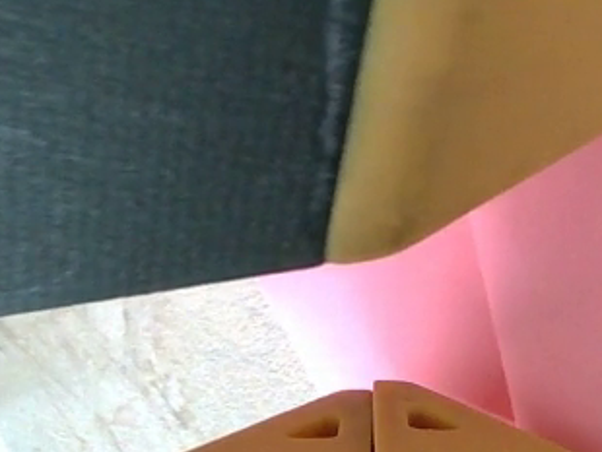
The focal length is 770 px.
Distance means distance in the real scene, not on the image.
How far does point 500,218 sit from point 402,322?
0.027m

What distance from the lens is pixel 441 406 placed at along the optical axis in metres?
0.085

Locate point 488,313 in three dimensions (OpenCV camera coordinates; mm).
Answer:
(25, 11, 101)

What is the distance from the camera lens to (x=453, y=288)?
105 mm

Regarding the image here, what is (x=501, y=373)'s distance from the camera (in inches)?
4.02

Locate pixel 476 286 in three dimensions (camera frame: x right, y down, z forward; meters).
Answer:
(0.023, 0.008, 0.101)

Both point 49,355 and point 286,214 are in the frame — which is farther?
point 49,355

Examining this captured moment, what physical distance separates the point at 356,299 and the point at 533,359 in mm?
33

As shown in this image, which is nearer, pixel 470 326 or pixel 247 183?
pixel 247 183

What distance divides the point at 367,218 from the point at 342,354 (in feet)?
0.272

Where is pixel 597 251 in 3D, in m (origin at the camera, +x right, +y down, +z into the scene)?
(0.034, 0.003, 0.086)

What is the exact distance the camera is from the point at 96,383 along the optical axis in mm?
216

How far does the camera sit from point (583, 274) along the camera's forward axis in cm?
8.8

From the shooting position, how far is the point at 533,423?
10.1 cm

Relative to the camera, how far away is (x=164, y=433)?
190 mm

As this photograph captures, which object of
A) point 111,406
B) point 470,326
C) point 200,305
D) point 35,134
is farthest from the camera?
point 111,406

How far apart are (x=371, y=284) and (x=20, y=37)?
0.269 ft

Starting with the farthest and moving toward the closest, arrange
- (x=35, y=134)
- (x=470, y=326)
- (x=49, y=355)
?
(x=49, y=355) → (x=470, y=326) → (x=35, y=134)

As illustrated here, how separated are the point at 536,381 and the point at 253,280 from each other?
0.196 feet

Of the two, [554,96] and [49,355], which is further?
[49,355]

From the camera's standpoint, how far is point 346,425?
0.082 meters

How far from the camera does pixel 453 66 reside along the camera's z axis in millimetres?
44
